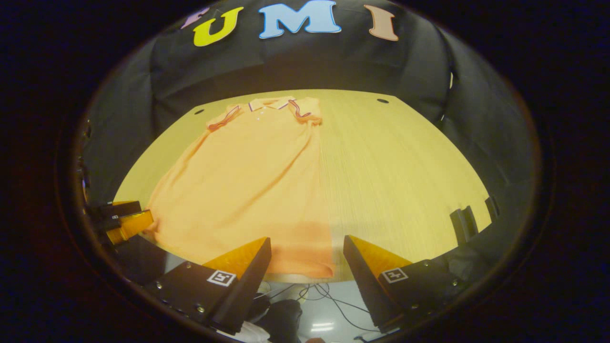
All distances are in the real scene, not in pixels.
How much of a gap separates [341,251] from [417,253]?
11.4 cm

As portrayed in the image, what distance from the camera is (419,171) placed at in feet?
0.808

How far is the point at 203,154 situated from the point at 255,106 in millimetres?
278

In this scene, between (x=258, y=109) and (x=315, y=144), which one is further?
(x=258, y=109)

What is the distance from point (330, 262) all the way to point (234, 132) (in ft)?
1.268

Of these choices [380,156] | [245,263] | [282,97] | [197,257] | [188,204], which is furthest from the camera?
[282,97]

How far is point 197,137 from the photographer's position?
357 mm

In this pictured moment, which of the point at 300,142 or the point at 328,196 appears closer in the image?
the point at 328,196

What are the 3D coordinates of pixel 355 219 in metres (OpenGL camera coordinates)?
(0.067, -0.068, -0.191)

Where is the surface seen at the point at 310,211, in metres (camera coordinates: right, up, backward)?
(0.007, -0.056, -0.204)

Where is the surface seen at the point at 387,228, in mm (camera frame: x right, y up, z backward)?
(113, -83, -177)

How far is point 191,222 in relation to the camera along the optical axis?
0.182 m

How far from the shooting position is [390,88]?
0.566m

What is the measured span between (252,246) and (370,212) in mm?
160

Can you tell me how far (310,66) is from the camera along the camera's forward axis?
0.511 m

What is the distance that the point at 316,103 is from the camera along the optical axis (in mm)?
440

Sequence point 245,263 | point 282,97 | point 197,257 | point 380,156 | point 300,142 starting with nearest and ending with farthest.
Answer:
point 245,263 < point 197,257 < point 380,156 < point 300,142 < point 282,97

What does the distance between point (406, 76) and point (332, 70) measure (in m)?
0.377

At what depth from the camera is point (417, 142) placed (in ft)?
1.024

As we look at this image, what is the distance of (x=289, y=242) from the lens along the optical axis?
0.172 metres

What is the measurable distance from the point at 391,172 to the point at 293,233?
20.4cm

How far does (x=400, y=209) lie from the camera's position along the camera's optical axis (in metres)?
0.194

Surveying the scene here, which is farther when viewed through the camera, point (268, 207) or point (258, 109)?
point (258, 109)
